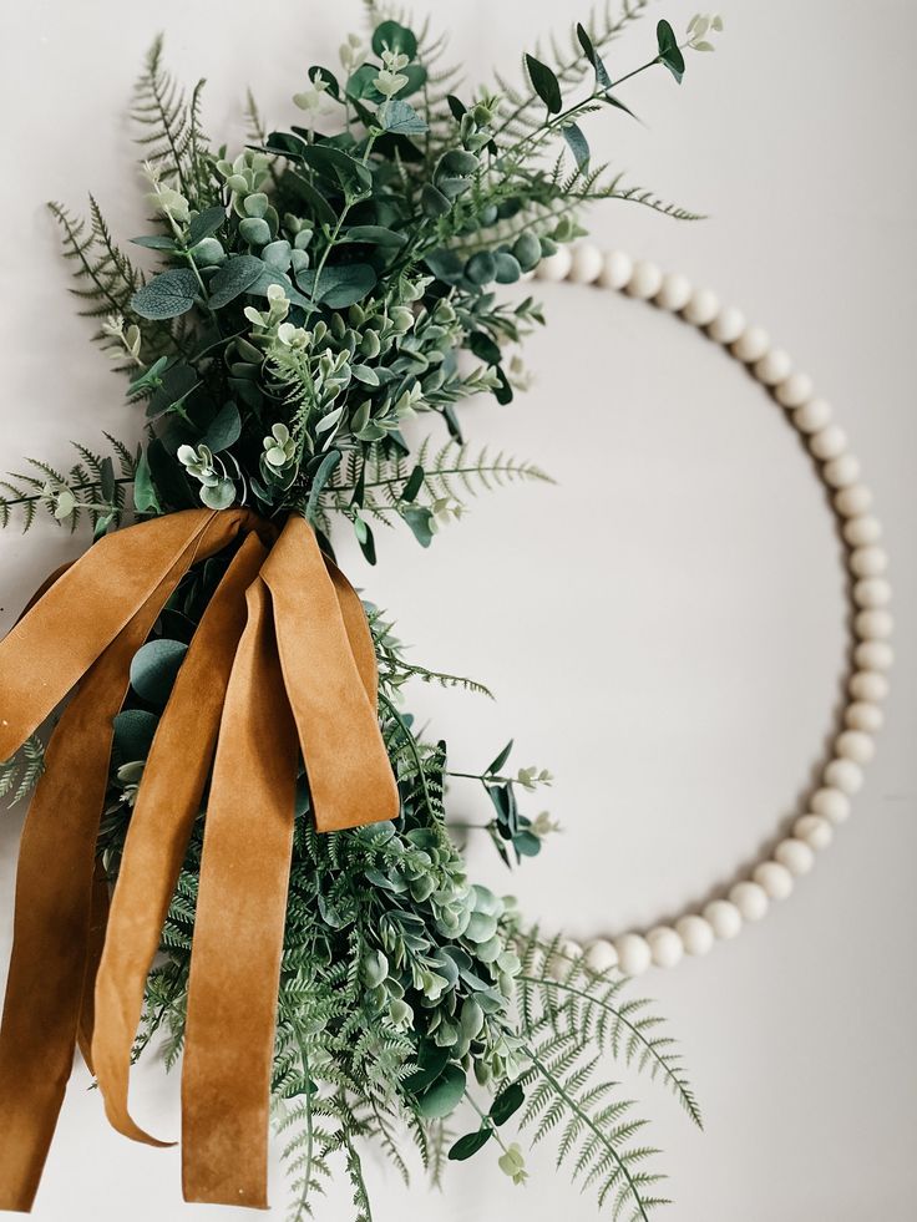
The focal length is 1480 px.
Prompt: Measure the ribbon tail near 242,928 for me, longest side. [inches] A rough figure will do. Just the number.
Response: 10

